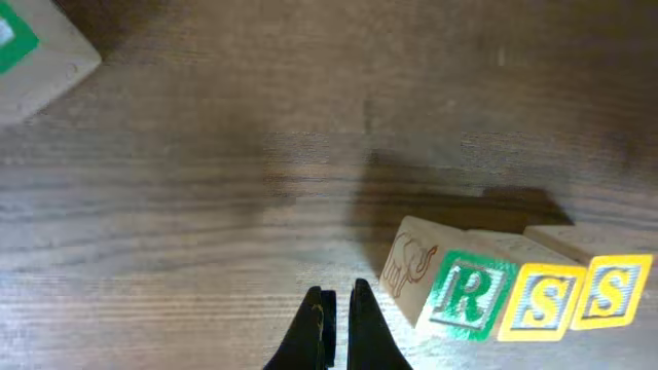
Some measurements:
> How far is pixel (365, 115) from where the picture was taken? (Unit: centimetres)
Relative to the camera, pixel (365, 115) sits at a depth of 11.8 cm.
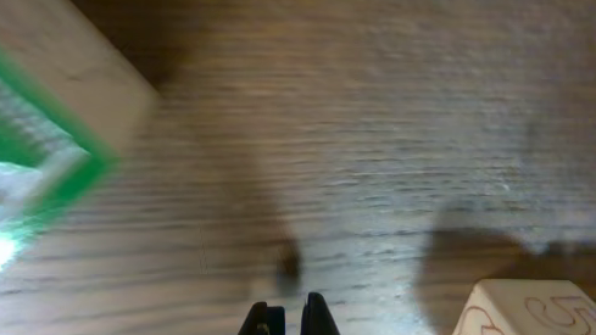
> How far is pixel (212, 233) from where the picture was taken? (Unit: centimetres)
Relative to the camera, pixel (212, 233) sits at a depth of 9.1 cm.
